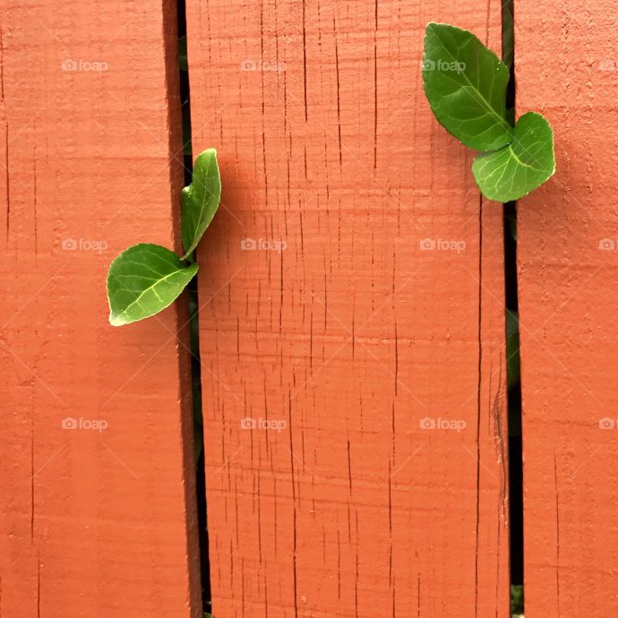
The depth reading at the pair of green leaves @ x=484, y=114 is 36.0 cm.
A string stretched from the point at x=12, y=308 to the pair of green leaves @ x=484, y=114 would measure 24.5 cm.
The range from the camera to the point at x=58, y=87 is 40.2 cm.
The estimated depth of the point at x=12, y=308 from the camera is 40.9 cm.
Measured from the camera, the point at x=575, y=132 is 36.5 cm away.
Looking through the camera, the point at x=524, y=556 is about 37.5 cm away.
